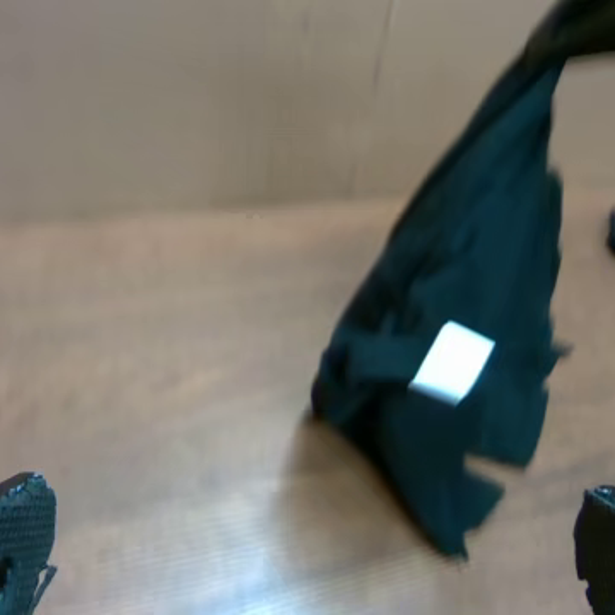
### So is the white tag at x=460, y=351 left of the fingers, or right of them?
right

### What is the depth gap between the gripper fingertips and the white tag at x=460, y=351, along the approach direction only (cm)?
23

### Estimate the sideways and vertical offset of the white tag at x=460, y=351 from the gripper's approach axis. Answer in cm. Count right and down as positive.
[9, 10]

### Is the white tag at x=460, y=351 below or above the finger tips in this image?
above

